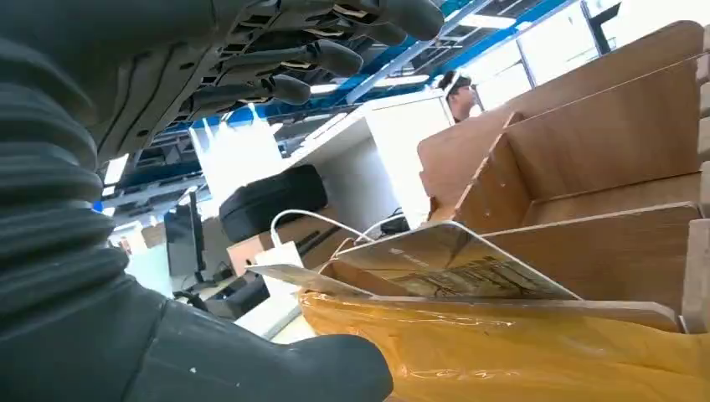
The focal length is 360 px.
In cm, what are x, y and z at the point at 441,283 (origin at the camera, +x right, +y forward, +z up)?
(2.6, 12.0, -2.5)

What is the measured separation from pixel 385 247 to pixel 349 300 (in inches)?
3.38

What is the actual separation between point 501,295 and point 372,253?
4.5 centimetres

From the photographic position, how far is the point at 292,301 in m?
0.454

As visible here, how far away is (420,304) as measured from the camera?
0.139 metres

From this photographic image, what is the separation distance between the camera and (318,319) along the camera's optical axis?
21.1 centimetres

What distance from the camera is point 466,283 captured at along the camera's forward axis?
0.114 meters

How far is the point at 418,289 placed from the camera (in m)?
0.133

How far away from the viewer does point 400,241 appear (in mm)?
97

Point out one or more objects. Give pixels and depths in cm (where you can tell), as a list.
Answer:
- card [453,264]: 10.2 cm
- box [603,167]

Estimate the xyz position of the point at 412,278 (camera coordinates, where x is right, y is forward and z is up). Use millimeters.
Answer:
(17, 123, -24)

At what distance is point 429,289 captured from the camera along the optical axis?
0.129 meters

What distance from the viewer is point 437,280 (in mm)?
119
